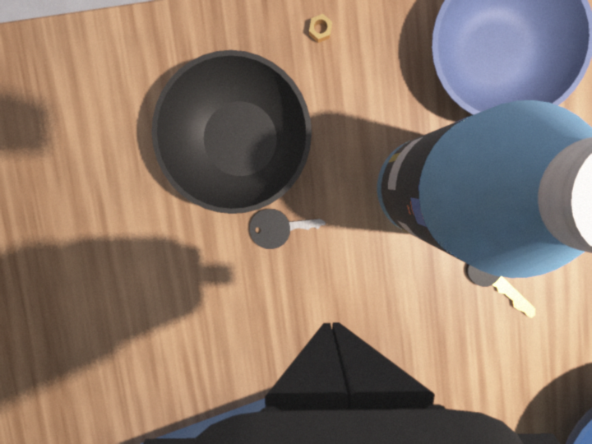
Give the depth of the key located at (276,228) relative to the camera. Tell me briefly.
The key located at (276,228) sits 24.8 cm from the camera.

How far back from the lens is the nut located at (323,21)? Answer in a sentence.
From where the picture was taken, the nut located at (323,21) is about 23.3 cm away.

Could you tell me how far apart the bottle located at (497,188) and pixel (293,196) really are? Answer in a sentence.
The estimated distance from pixel (293,196) to the bottle located at (497,188) is 14.8 cm.

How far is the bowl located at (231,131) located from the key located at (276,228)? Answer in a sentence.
A string stretched from the bowl located at (231,131) to the key located at (276,228) would measure 6.7 cm.

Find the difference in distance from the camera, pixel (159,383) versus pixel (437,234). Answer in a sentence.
The depth of pixel (159,383) exceeds that of pixel (437,234) by 12.2 cm.

